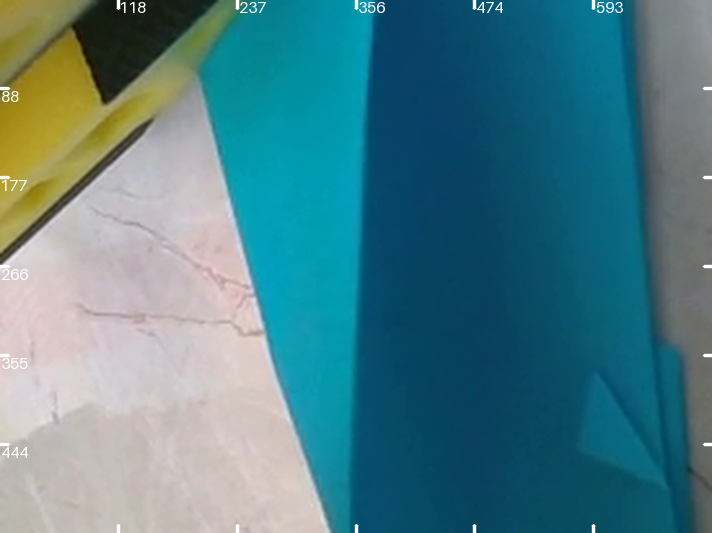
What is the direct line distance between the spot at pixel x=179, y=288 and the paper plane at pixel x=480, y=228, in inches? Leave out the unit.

2.7

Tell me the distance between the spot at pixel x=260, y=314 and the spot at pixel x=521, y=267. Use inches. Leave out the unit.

1.7

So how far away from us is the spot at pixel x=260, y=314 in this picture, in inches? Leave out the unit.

4.6

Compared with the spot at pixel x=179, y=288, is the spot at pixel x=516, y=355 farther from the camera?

No

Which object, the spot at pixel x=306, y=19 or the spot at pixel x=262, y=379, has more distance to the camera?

spot at pixel x=262, y=379

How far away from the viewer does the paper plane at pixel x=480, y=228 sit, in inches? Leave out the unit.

3.4

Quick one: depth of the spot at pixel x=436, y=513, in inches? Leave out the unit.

3.6

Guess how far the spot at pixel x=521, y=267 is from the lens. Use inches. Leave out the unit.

3.3

